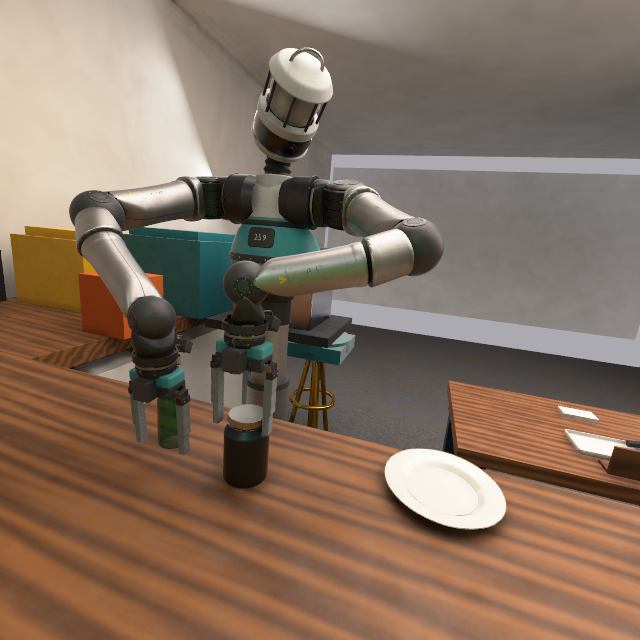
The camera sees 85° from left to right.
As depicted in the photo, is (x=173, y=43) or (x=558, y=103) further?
(x=558, y=103)

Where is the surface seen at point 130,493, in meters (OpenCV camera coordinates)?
(-0.297, 0.272, 0.543)

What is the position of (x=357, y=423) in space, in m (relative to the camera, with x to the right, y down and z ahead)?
(0.303, 0.837, 2.796)

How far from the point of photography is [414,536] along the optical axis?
508mm

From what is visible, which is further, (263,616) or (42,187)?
(42,187)

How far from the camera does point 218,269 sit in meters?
1.719

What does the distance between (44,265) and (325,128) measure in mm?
4629

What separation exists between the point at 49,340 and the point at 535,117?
516.8 centimetres

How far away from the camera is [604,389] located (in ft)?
13.342

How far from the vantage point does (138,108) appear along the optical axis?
241.1cm

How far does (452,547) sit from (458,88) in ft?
13.918

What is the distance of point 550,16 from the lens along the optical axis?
2.374m

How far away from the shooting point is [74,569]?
41.8cm

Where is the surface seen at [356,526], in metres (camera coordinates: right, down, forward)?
(0.055, 0.308, 0.517)

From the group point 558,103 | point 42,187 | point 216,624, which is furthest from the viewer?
point 558,103

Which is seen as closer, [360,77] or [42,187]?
[42,187]

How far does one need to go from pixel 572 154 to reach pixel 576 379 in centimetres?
356.9

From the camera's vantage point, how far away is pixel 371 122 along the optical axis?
4.739 m

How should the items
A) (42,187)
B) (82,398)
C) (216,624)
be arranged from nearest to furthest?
1. (216,624)
2. (82,398)
3. (42,187)

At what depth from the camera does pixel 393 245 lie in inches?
19.76

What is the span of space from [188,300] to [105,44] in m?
1.811

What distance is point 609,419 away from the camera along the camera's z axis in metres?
1.382

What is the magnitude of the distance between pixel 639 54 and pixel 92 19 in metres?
3.913
